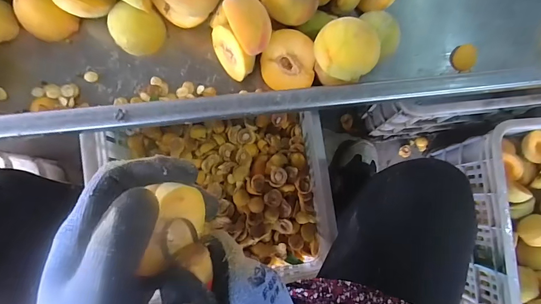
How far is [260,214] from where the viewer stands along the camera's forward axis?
608mm

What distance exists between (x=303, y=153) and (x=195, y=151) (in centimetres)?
20.7

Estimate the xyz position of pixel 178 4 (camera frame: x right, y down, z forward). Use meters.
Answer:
(-0.088, -0.146, 0.355)

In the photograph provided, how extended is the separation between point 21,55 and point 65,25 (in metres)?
0.064

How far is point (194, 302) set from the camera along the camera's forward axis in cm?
20.3

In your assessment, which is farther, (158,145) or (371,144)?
(371,144)

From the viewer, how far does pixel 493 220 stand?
0.547 meters

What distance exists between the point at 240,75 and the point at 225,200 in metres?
0.310

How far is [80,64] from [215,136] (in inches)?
10.87

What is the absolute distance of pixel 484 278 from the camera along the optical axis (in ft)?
1.973

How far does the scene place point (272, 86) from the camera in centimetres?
37.7

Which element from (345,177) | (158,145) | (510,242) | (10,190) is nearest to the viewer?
(10,190)

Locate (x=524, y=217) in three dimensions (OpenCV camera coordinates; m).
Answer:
(0.473, 0.122, 0.543)

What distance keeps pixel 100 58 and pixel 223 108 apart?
166 mm

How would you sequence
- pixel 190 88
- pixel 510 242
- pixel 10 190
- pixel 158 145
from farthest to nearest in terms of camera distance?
pixel 158 145, pixel 510 242, pixel 190 88, pixel 10 190

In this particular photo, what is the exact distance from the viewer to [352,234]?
1.194ft

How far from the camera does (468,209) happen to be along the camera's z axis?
1.067ft

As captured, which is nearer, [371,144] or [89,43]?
[89,43]

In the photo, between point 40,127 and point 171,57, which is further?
point 171,57

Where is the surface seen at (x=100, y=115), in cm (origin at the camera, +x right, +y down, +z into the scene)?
(-16.1, -3.3, 34.7)

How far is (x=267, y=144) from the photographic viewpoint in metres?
0.642

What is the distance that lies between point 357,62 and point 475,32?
0.744ft

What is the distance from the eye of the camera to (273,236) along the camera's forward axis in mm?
614
